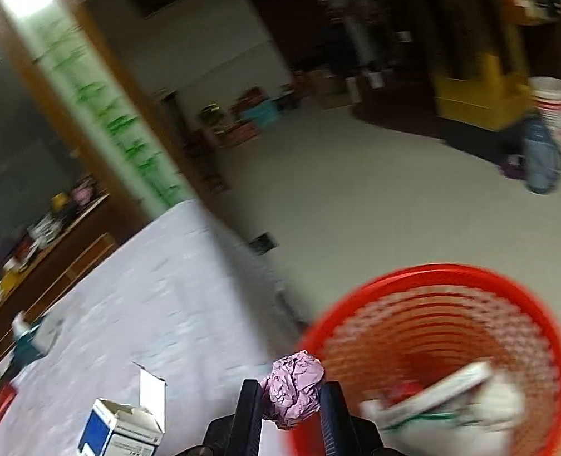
Need to know if the carton at (121, 439) is further from the camera than the surface at (54, 202). Return JSON.
Answer:
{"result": false}
From where this photo was taken, how far away is the red basket at (517, 318)? I need it in centimeters. A rough figure will do. Return JSON.
Answer:
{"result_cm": 21}
Along the viewing direction, how far away is the crumpled pink paper ball at (294, 389)? I need it in centimeters. A rough figure will do. Return JSON.
Answer:
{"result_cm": 12}
Compared to the surface at (389, 372), how much farther from the lens is the surface at (236, 60)? I need it in centimeters. A rough figure will do. Return JSON.
Answer:
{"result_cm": 388}
